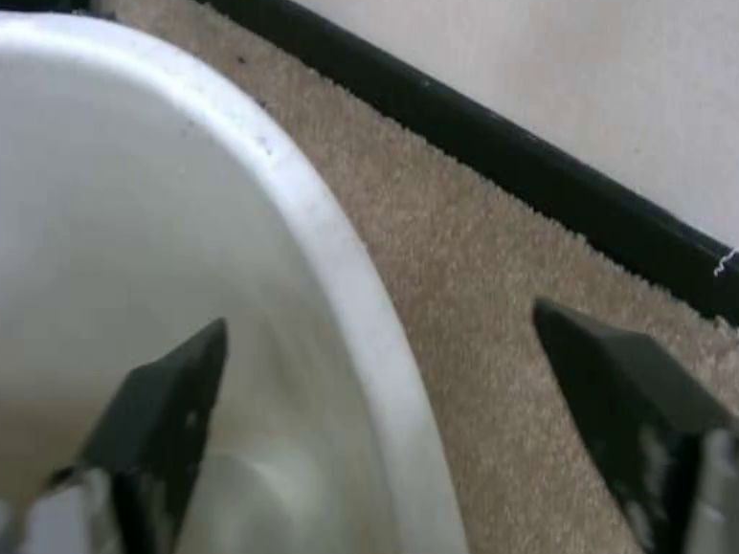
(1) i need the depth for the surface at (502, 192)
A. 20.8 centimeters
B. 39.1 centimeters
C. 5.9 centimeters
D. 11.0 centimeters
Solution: B
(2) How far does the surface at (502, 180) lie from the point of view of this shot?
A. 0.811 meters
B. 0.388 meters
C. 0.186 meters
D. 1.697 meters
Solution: B
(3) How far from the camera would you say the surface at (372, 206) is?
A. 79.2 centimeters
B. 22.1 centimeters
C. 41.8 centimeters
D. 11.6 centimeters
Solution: C
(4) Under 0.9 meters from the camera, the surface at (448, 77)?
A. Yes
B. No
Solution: A
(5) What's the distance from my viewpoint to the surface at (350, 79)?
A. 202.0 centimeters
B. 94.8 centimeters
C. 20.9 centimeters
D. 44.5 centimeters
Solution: D
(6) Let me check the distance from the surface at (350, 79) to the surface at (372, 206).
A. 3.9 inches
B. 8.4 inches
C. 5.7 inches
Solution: A
